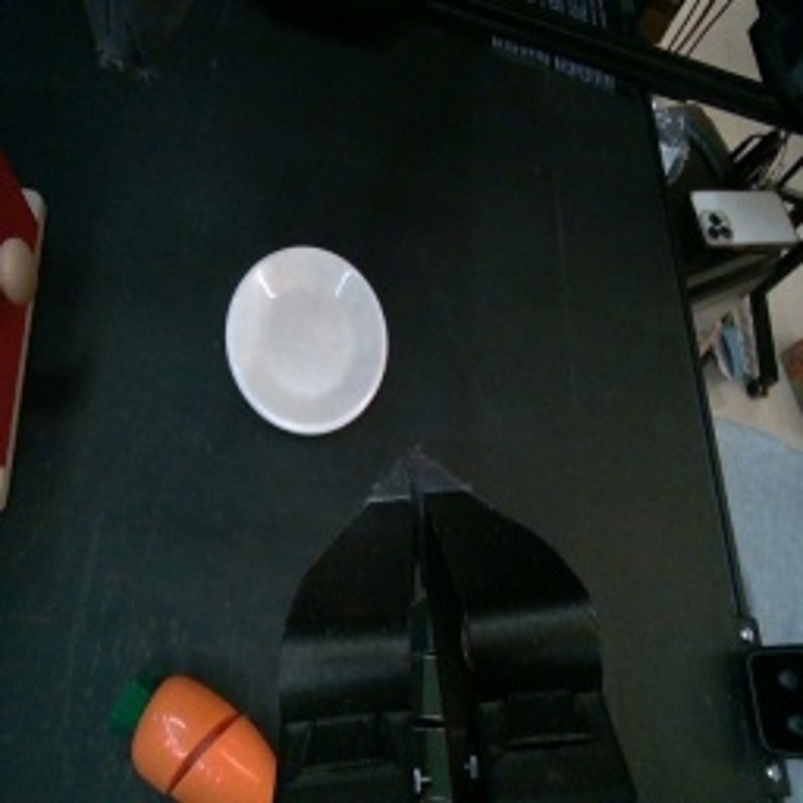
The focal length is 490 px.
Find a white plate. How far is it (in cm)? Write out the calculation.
Position in the image: (308, 340)
Endpoints: (227, 340), (387, 340)
Apparent span = 387 - 227 = 160 px
Actual span ~ 10.6 cm
Depth = focal length * actual span / apparent span = 490 * 10.6 / 160 = 32.5 cm
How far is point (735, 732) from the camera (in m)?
0.332
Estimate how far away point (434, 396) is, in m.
0.351
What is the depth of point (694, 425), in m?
0.394
